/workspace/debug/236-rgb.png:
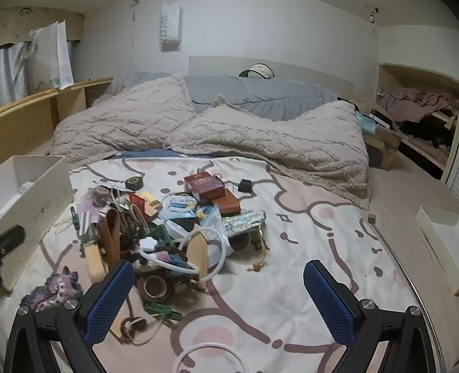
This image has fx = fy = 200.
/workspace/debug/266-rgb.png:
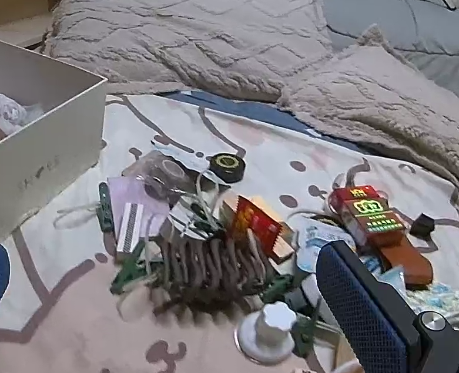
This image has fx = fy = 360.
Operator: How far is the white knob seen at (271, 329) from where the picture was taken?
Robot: 26.8 cm from the camera.
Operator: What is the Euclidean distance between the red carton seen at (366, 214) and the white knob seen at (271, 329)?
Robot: About 18.1 cm.
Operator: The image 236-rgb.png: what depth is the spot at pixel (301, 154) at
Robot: About 51.9 cm.
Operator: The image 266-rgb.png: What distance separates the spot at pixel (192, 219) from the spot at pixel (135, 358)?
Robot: My estimate is 15.9 cm.
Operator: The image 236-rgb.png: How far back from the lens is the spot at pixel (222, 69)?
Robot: It's about 112.6 cm away.
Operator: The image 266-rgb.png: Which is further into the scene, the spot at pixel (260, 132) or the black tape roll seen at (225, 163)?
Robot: The spot at pixel (260, 132) is farther.
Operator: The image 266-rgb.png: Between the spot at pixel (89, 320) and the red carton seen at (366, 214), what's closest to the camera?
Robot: The spot at pixel (89, 320), it seems.
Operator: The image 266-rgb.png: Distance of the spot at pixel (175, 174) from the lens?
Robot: The spot at pixel (175, 174) sits about 40.7 cm away.
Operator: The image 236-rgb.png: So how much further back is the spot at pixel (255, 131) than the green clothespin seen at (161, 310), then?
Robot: The spot at pixel (255, 131) sits 43.5 cm further back.
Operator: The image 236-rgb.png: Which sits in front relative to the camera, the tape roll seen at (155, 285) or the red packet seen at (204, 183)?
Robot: The tape roll sits closer.
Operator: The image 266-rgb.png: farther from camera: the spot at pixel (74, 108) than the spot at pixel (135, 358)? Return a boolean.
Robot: true
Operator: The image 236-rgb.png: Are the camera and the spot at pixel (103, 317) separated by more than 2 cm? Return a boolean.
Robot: true
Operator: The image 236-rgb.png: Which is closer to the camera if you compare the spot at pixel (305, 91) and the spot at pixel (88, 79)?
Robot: Going with the spot at pixel (305, 91).
